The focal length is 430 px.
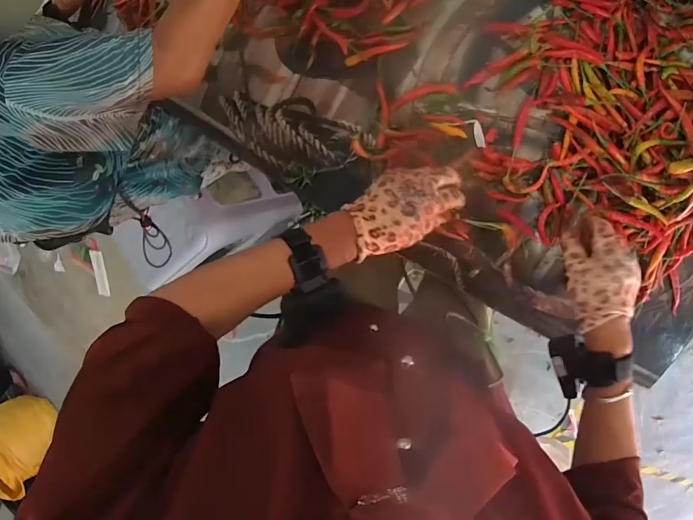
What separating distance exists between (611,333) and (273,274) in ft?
1.10

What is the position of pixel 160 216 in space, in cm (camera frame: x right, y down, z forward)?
(-43.1, -8.8, 92.3)

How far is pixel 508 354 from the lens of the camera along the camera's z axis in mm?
1290

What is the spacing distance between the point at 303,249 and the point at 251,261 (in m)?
0.05

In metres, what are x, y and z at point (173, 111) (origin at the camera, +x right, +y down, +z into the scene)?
(-0.274, -0.212, 0.593)

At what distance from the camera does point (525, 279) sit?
515 millimetres

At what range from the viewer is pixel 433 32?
0.44 metres

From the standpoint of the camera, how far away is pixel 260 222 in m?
1.01

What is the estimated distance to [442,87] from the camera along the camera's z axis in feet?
1.49

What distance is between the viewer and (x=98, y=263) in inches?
62.37

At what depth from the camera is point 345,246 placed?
44.5 centimetres

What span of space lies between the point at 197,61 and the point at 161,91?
0.05 metres

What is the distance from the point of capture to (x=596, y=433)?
1.189 feet

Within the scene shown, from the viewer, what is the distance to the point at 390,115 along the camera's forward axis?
484 mm

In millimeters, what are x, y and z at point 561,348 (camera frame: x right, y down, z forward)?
(224, 99, 414)

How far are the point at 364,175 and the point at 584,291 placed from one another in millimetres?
292
